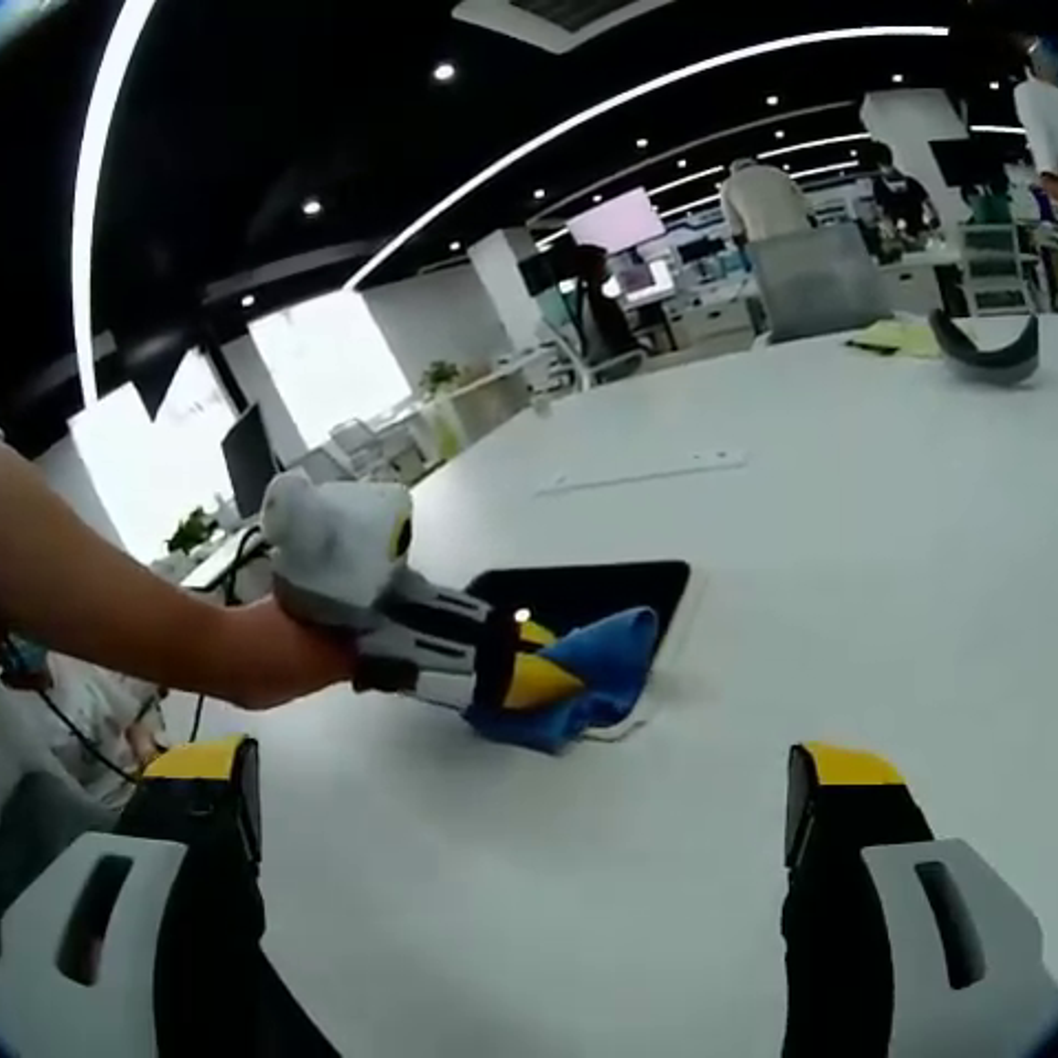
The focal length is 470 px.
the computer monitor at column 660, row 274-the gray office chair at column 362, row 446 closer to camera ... The computer monitor.
